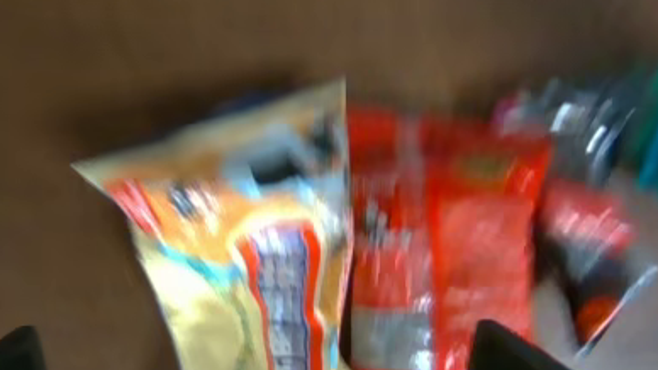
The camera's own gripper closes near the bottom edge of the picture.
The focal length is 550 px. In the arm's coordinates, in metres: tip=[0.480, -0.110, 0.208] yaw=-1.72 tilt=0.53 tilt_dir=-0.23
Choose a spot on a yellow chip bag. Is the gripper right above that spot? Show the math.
Yellow chip bag: pixel (231, 192)
Going straight down, the gripper lands at: (242, 254)
Error right in the picture ≈ -0.006 m
Error up in the picture ≈ 0.029 m
Picture right, in the arm's axes = (cos(yaw), sin(yaw)) = (cos(-1.72), sin(-1.72)) = (-0.149, -0.989)
Picture up, in the arm's axes = (-sin(yaw), cos(yaw)) = (0.989, -0.149)
Move = error right * picture right + error up * picture up = -0.006 * (-0.149, -0.989) + 0.029 * (0.989, -0.149) = (0.030, 0.002) m
Target = tip + move = (0.480, -0.110) + (0.030, 0.002) = (0.510, -0.108) m
Length of the move = sqrt(0.030^2 + 0.002^2) = 0.030 m
Lined up (within 0.02 m)? 0.030 >= 0.02, so no
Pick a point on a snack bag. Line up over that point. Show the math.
Snack bag: pixel (446, 175)
Going straight down, the gripper lands at: (242, 254)
Error right in the picture ≈ 0.100 m
Error up in the picture ≈ 0.039 m
Picture right, in the arm's axes = (cos(yaw), sin(yaw)) = (cos(-1.72), sin(-1.72)) = (-0.149, -0.989)
Picture up, in the arm's axes = (-sin(yaw), cos(yaw)) = (0.989, -0.149)
Move = error right * picture right + error up * picture up = 0.100 * (-0.149, -0.989) + 0.039 * (0.989, -0.149) = (0.024, -0.105) m
Target = tip + move = (0.480, -0.110) + (0.024, -0.105) = (0.504, -0.215) m
Length of the move = sqrt(0.024^2 + (-0.105)^2) = 0.108 m
Lined up before moving (within 0.02 m)? 0.108 >= 0.02, so no
